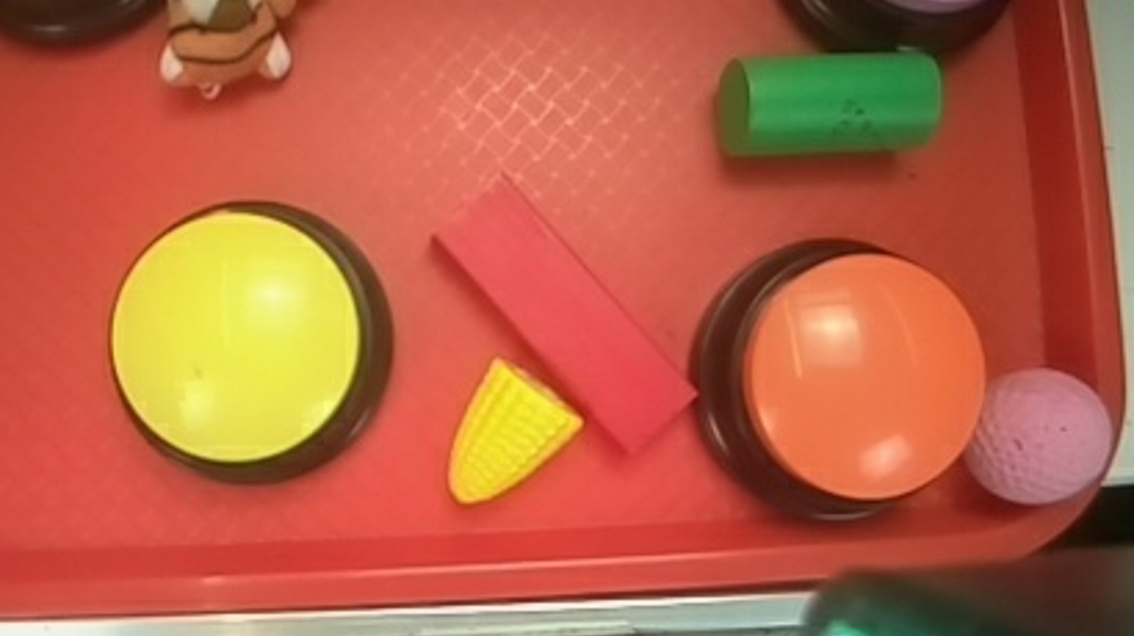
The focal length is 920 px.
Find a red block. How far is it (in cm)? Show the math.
Location: (562, 308)
Endpoints: (468, 209), (664, 427)
Apparent size = √((664 − 468)² + (427 − 209)²) = 293 px
Real size ≈ 9.0 cm
Depth = focal length × real size / apparent size = 920 × 9.0 / 293 = 28.3 cm
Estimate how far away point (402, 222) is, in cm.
29.2
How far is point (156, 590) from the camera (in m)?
0.272
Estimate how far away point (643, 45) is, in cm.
29.9
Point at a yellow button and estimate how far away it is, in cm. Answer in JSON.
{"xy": [244, 335], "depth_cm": 25.5}
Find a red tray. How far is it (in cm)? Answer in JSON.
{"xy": [4, 465], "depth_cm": 28.4}
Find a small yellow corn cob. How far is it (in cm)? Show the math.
Location: (513, 432)
Endpoints: (448, 484), (544, 389)
Apparent size = √((544 − 448)² + (484 − 389)²) = 135 px
Real size ≈ 4.1 cm
Depth = focal length × real size / apparent size = 920 × 4.1 / 135 = 27.9 cm
